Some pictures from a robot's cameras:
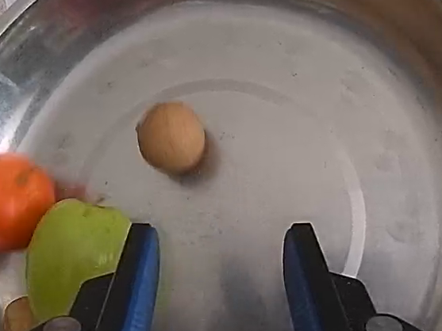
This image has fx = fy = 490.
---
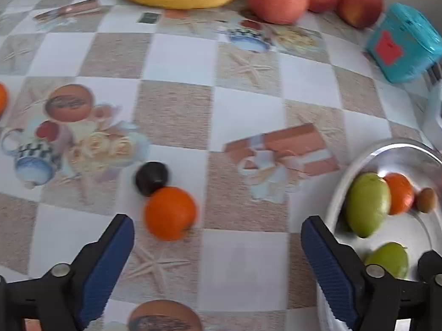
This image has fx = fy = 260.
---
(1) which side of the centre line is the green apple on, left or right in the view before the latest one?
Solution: left
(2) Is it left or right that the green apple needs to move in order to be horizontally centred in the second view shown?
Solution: left
